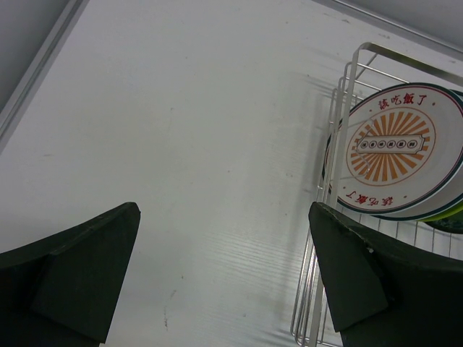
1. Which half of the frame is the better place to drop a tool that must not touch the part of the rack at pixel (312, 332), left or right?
left
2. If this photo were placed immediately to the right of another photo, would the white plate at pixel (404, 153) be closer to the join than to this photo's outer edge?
no
